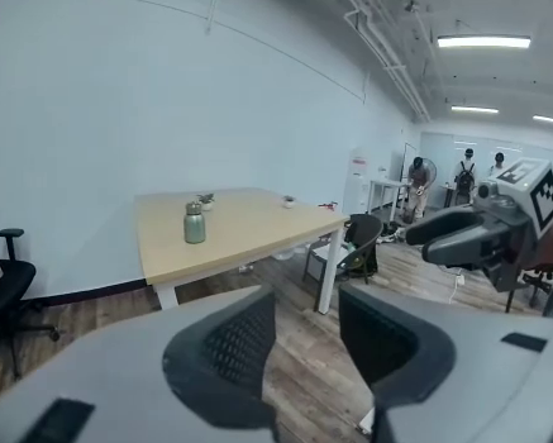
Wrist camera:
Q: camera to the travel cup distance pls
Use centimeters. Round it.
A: 73 centimetres.
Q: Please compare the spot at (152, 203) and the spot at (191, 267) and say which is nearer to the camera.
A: The spot at (191, 267).
